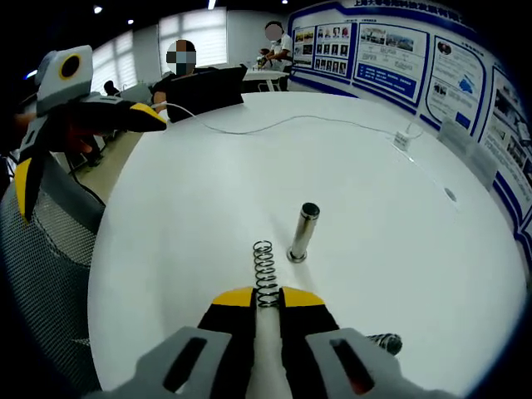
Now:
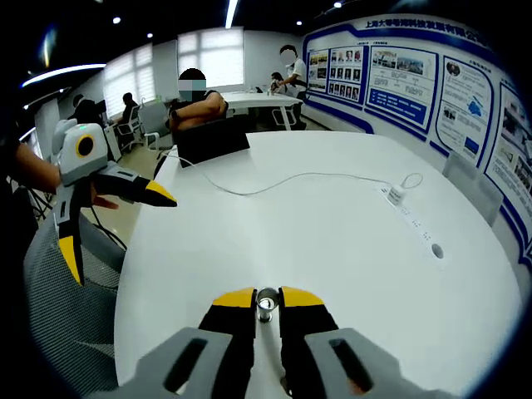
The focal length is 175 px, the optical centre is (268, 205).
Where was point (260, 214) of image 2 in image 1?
[267, 147]
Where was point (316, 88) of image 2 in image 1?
[301, 64]
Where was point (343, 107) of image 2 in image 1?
[330, 82]
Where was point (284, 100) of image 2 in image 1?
[270, 74]
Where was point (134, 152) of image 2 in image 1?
[118, 139]
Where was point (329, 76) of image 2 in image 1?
[315, 52]
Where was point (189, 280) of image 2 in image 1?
[184, 220]
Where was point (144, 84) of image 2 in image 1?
[125, 71]
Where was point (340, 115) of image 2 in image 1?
[327, 90]
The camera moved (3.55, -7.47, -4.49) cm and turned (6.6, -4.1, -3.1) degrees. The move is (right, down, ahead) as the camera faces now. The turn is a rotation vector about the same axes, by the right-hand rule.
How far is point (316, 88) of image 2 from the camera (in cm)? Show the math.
Match in image 1: (301, 64)
Lens distortion: too large to triangulate
Depth ≈ 324.2 cm
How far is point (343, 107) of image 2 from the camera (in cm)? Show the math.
Match in image 1: (330, 82)
Lens distortion: too large to triangulate
Depth ≈ 263.1 cm
